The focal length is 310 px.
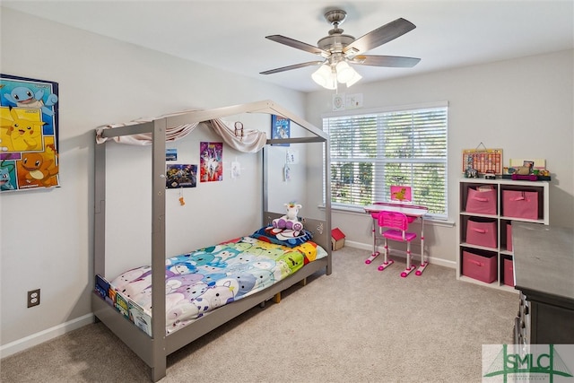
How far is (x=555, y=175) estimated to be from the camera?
316 cm

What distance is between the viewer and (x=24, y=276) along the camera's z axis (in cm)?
227

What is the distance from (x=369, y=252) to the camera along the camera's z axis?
14.7 feet

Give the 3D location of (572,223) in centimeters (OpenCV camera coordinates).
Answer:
(289, 33, 310)

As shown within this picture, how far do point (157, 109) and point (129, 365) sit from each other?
2.19 metres

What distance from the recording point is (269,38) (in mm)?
1840

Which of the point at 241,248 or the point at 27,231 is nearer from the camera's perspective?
the point at 27,231

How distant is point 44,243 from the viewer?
2.35 m

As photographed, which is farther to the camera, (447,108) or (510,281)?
(447,108)

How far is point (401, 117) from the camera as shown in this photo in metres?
4.14

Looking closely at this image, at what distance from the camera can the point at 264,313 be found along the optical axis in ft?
9.16

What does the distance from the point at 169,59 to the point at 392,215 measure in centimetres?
300

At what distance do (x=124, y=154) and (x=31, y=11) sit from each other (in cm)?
117

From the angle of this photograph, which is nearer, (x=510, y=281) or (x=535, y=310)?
(x=535, y=310)

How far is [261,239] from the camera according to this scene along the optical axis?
371 cm

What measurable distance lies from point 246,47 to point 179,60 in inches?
30.4

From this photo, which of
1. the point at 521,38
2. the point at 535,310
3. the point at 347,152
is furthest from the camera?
the point at 347,152

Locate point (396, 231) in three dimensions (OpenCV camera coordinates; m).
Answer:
(1.44, 0.53, 4.03)

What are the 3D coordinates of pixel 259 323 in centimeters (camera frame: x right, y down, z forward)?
(-23, 113, 262)

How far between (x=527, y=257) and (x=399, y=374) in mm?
1112

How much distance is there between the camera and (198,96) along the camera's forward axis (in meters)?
3.36

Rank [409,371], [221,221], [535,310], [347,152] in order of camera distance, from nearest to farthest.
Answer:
[535,310] < [409,371] < [221,221] < [347,152]

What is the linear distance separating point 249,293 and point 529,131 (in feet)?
11.0
